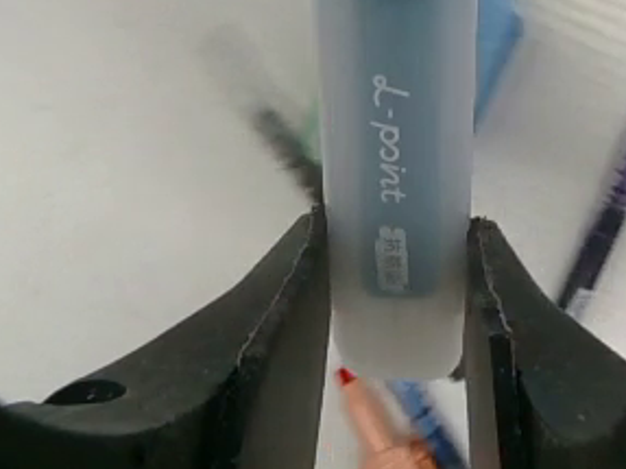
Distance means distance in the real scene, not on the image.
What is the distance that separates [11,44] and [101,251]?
0.264 feet

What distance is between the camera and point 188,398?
7.6cm

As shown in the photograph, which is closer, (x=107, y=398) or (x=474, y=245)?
(x=107, y=398)

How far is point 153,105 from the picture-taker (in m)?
0.31

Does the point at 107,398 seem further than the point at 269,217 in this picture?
No

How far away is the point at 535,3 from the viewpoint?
0.26 meters

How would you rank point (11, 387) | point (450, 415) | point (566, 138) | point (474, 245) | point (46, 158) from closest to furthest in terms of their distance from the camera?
point (474, 245), point (566, 138), point (450, 415), point (46, 158), point (11, 387)

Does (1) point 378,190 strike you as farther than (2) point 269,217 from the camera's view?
No

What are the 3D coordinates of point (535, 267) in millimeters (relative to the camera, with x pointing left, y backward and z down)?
(-74, -281, 11)

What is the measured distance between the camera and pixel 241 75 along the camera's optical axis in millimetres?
295

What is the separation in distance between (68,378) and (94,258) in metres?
0.05

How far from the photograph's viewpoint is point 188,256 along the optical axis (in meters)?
0.32

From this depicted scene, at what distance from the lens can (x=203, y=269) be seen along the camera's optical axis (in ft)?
1.03

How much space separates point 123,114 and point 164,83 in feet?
0.06

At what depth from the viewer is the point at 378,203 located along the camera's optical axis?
5.66 inches

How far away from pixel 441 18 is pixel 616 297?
0.18m

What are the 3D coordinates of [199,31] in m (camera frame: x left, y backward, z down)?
(0.038, -0.296, -0.070)

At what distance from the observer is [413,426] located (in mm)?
303

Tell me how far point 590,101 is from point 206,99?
0.429ft

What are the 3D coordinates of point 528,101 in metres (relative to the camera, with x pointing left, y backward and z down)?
(-0.070, -0.270, -0.043)

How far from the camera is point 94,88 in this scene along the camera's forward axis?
0.31 metres

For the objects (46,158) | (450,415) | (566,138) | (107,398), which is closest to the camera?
(107,398)

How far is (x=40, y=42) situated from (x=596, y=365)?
27.5 cm
